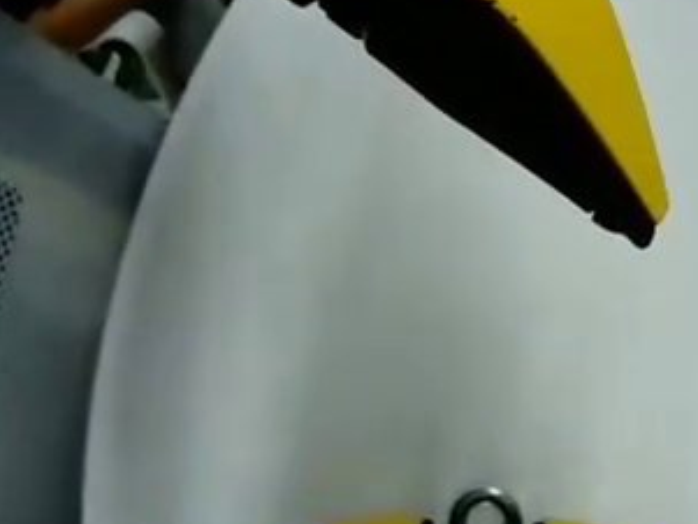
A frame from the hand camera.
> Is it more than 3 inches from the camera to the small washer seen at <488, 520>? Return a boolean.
True
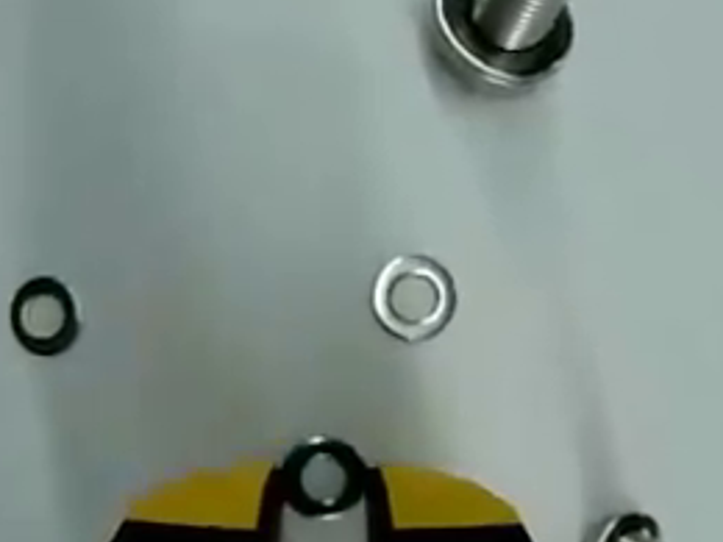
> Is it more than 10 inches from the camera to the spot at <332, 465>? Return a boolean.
False
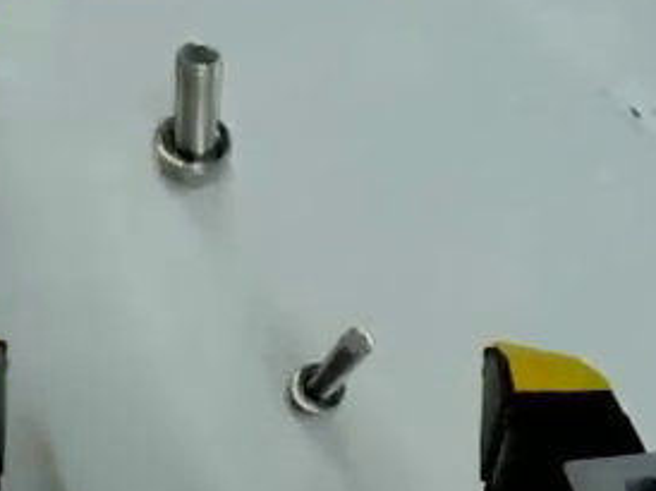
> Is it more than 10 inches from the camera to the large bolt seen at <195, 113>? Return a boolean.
False
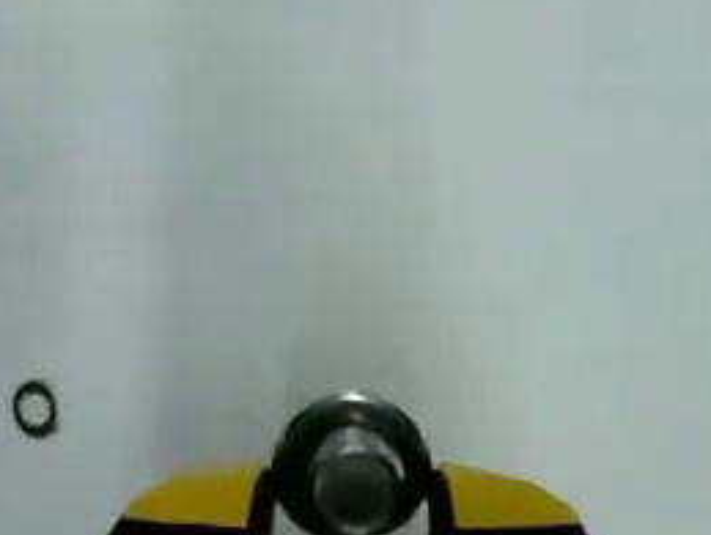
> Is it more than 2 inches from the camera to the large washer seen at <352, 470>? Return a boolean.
True
